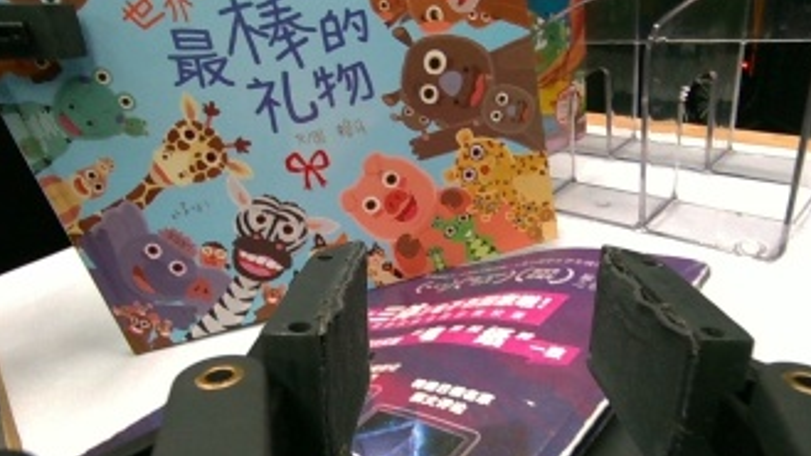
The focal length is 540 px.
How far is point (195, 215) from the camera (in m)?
0.285
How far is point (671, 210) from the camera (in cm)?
34.7
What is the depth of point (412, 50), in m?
0.272
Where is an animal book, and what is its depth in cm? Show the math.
Position in the image: (287, 114)
Opposite edges: (28, 162), (546, 162)
Size in the image = 546 − 28 = 518 px
Physical size ≈ 26.9 cm
Depth = focal length × physical size ÷ size in the image = 540 × 26.9 ÷ 518 = 28.0 cm
